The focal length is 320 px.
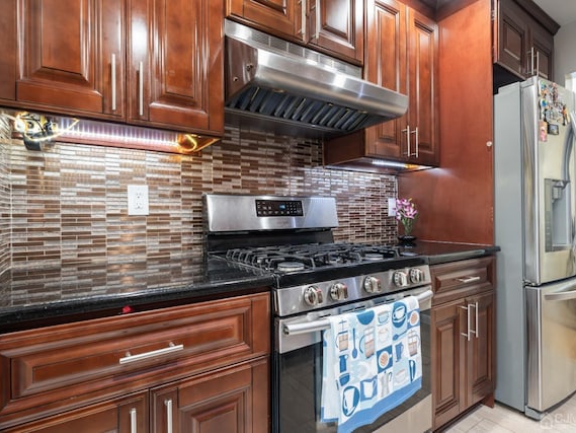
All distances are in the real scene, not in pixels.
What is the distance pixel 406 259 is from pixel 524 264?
0.93 metres

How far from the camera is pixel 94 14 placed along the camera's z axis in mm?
1050

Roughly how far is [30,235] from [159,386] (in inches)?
32.8

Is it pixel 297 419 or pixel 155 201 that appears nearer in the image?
pixel 297 419

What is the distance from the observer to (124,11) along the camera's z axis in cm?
111

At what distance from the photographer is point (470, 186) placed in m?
2.09

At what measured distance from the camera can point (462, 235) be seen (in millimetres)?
2144

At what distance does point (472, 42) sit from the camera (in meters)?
2.07

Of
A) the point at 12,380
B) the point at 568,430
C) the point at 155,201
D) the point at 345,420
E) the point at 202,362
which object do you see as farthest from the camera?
the point at 568,430

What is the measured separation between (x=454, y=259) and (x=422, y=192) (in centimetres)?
78

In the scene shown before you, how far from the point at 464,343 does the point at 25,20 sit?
2303mm

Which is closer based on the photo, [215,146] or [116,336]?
[116,336]

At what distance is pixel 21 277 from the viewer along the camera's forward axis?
104 cm

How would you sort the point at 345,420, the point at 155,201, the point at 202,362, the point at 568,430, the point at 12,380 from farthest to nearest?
the point at 568,430 → the point at 155,201 → the point at 345,420 → the point at 202,362 → the point at 12,380

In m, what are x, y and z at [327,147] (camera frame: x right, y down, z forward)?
(0.25, -0.44, 2.04)

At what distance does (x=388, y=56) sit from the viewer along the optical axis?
6.21 ft

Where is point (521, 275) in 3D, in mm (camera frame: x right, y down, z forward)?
(1331, 335, 1885)

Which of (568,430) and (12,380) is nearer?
(12,380)

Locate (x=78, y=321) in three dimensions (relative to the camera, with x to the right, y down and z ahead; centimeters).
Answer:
(-51, 25, 75)

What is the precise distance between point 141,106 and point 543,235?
2.14 meters

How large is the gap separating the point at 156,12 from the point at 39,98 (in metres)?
0.52

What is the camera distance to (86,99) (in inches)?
41.0

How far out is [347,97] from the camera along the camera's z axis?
4.81 feet
